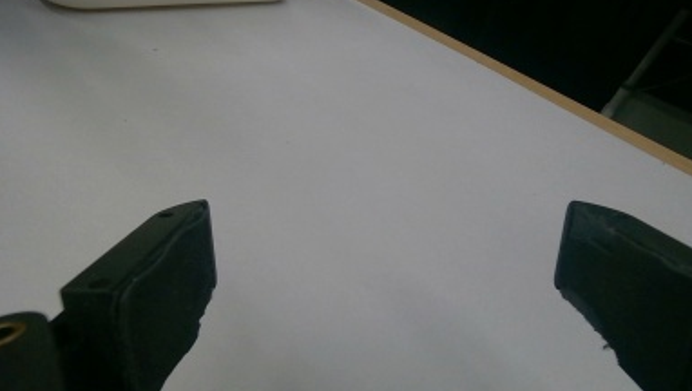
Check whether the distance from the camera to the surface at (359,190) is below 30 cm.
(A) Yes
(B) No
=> A
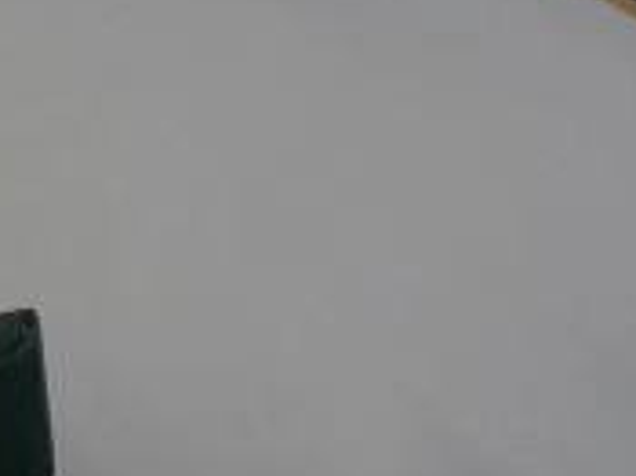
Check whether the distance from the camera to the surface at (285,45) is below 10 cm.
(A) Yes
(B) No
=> B
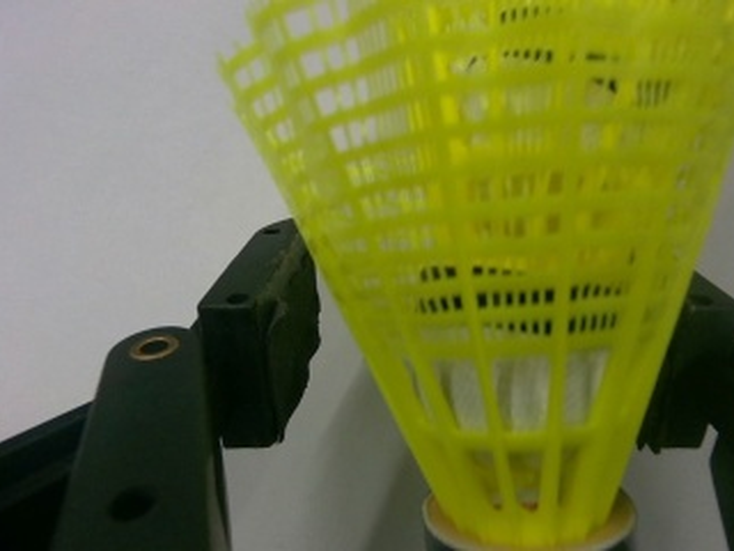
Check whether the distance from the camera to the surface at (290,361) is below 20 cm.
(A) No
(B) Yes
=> B
